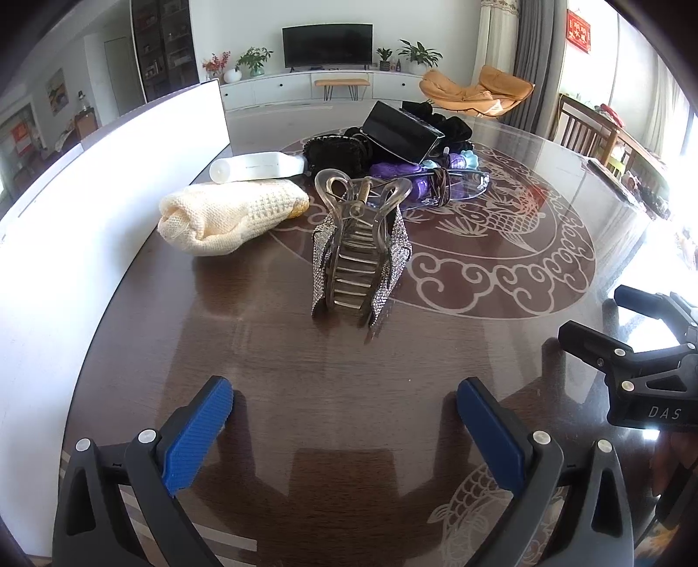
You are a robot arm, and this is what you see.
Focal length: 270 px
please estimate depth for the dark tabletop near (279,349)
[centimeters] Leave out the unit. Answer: 12
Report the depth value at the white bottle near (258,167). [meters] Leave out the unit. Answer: 0.15
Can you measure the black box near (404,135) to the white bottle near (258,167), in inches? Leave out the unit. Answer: 4
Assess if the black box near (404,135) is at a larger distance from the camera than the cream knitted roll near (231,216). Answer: yes
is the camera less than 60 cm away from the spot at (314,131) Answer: yes
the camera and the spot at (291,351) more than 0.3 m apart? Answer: no
